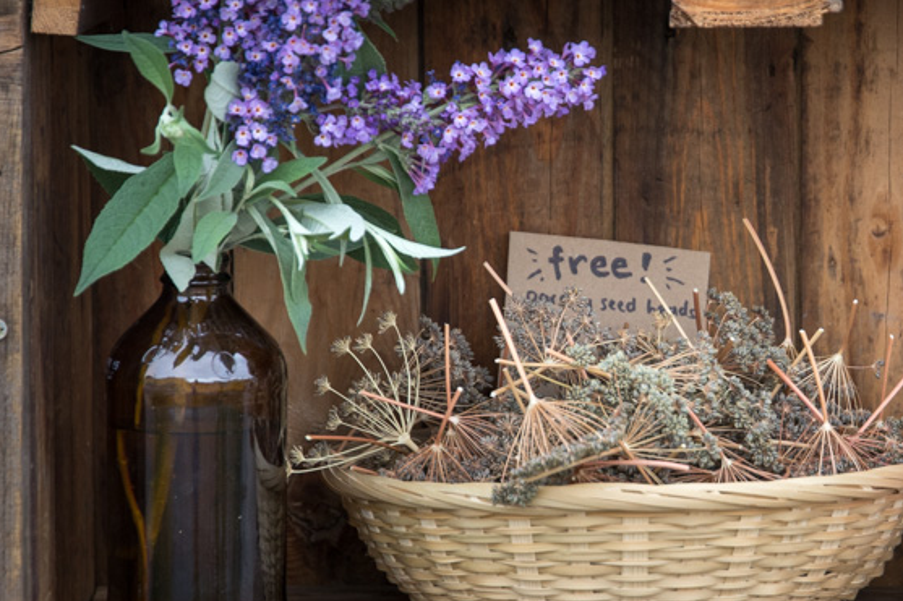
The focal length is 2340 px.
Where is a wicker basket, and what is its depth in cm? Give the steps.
Pixel: (634, 556)
Endpoints: (381, 561), (892, 551)
Span in the image = sqrt((892 - 381)**2 + (561 - 551)**2) = 511 px
Real span ~ 27.5 cm
Depth = focal length * real span / span in the image = 2340 * 27.5 / 511 = 125.9 cm
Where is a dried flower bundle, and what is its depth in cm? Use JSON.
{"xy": [607, 402], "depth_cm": 126.7}
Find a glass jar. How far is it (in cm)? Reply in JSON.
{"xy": [195, 485], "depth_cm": 125.1}
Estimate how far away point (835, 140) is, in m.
1.421
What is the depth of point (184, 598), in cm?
125.6
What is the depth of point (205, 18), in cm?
119.6
